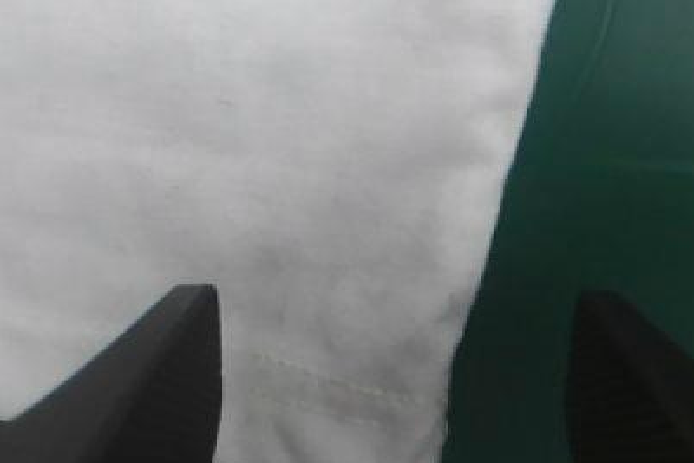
- am i left of the white cloth near (188, 16)
- No.
- What vertical offset, in the gripper frame, lies between the white cloth near (188, 16) and the gripper's approach axis?
- Go 4.2 cm up.
- By how much should the gripper move forward to bring its tips level with the white cloth near (188, 16)?
- 2.7 cm ahead.
